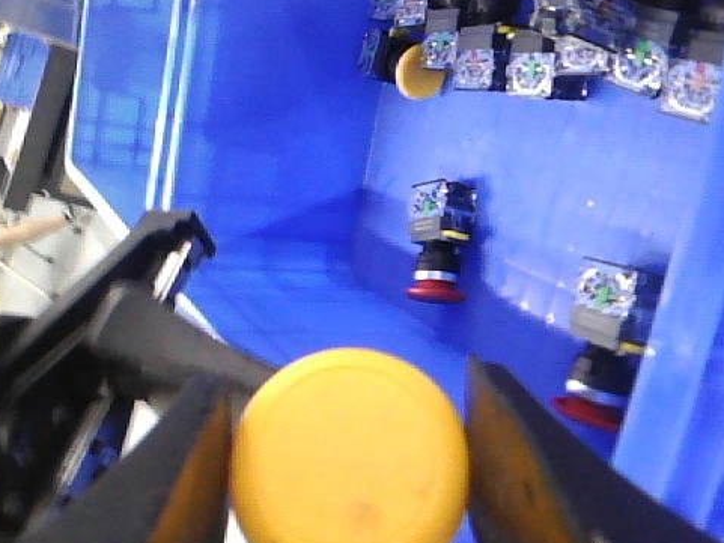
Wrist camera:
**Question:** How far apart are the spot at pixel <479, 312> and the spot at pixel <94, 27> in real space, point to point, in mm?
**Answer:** 665 millimeters

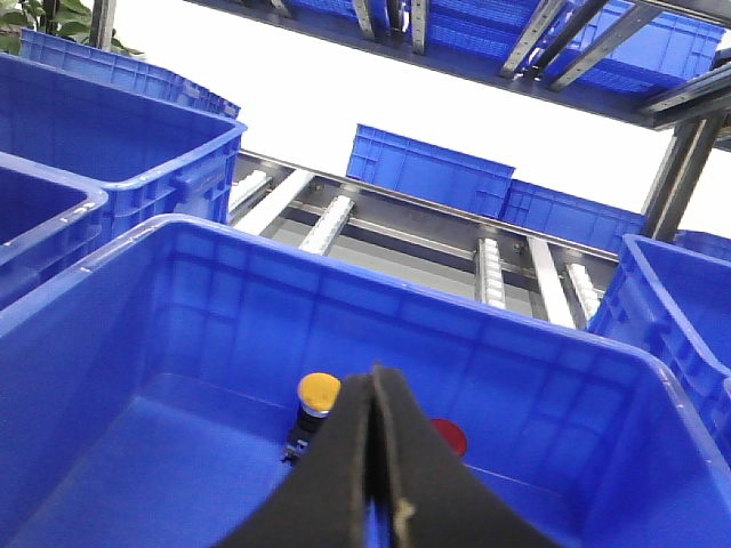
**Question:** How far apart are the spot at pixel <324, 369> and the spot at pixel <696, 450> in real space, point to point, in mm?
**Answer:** 279 millimeters

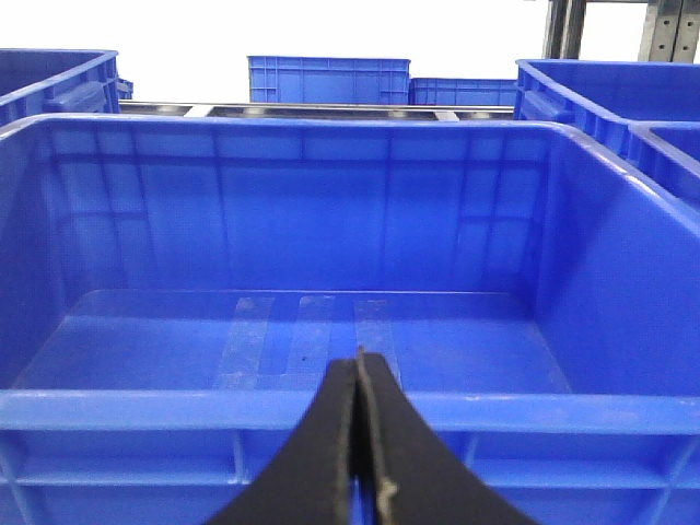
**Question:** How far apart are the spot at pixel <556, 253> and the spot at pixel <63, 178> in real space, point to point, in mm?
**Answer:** 388 millimeters

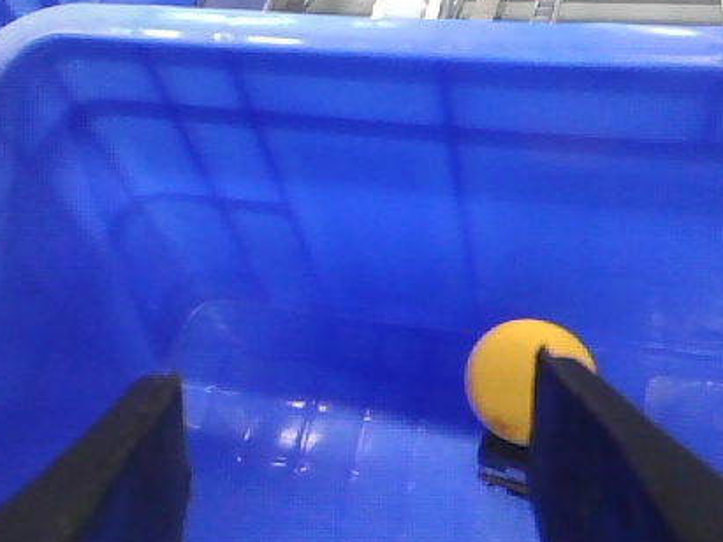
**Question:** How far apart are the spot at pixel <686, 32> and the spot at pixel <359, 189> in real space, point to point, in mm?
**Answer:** 112 millimeters

